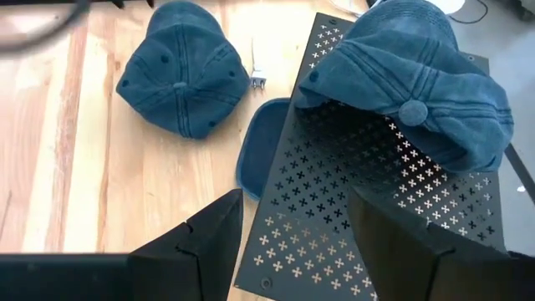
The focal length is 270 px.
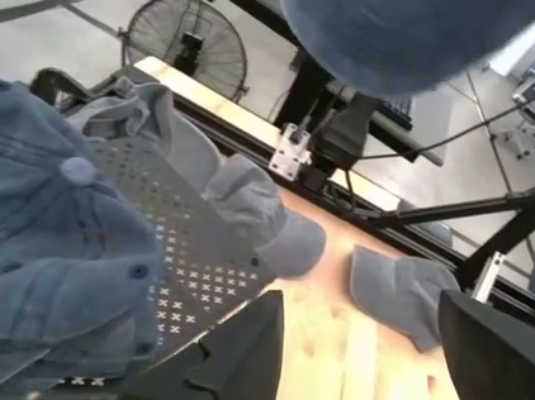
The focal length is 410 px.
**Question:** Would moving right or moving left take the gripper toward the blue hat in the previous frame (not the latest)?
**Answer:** Right.

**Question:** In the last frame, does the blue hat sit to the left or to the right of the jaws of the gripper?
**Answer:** Left.

